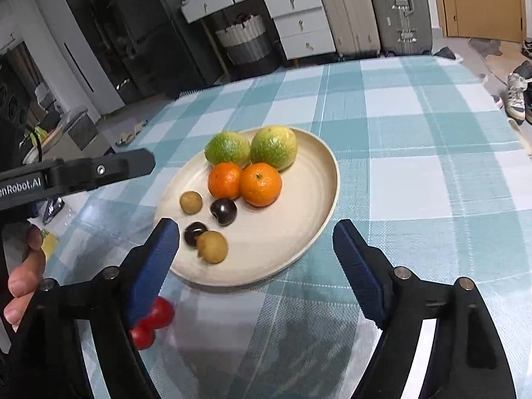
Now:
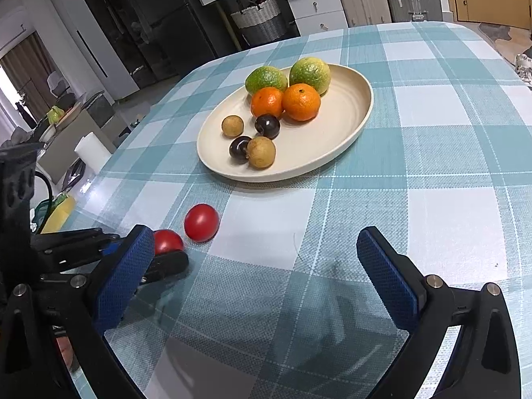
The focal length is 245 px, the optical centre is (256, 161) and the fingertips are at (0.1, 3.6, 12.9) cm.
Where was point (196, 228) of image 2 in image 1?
[151, 322]
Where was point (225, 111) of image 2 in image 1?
[187, 177]
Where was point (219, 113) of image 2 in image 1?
[181, 179]
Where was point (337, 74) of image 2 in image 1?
[306, 142]
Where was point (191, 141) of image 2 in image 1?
[154, 206]
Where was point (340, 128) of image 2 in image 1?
[300, 222]
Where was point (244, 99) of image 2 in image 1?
[206, 166]
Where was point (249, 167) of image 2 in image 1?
[202, 258]
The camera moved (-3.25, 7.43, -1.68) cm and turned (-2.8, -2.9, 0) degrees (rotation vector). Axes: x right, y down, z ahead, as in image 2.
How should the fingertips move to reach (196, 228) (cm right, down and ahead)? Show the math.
Match in image 1: (151, 322)
Lens distortion: too large to triangulate
Depth: about 18.5 cm
Right of the camera: about -4.7 cm
Down from the camera: about 5.3 cm
Offset = (right, down, depth) - fingertips = (-4.7, 5.3, 18.5) - (0.1, 3.6, 12.9) = (-4.8, 1.7, 5.6) cm
If I closed now, would that point be between the fingertips? no
